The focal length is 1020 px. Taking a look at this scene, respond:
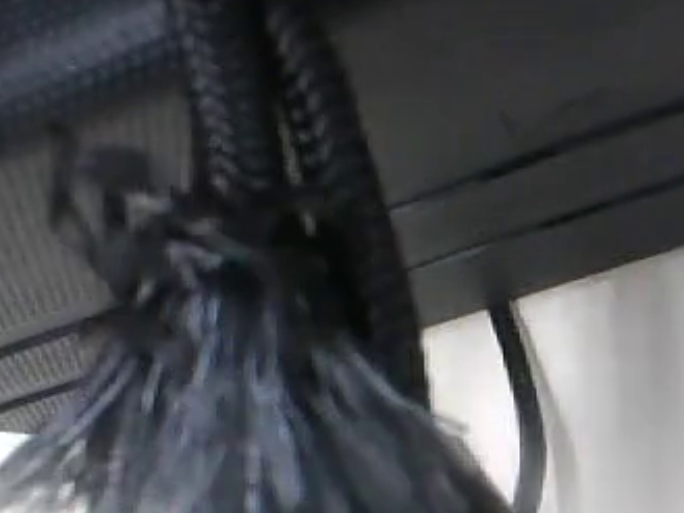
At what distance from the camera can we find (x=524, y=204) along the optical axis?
0.211 m

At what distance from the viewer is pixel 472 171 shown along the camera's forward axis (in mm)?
192

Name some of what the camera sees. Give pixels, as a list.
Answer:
- braided cord (290,106)
- case (662,67)

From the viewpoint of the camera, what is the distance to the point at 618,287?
0.270 metres

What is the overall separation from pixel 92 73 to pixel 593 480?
0.588ft

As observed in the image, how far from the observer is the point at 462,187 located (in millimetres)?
196

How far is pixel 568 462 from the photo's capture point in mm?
266

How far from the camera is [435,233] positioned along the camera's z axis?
21.4 cm

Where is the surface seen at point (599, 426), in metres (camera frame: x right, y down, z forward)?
(0.068, 0.045, 0.264)

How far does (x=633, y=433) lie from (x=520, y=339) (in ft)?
0.125

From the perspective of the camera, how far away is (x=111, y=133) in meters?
0.143

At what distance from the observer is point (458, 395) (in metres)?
0.281

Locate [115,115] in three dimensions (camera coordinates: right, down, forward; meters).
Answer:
(-0.031, -0.019, 0.141)
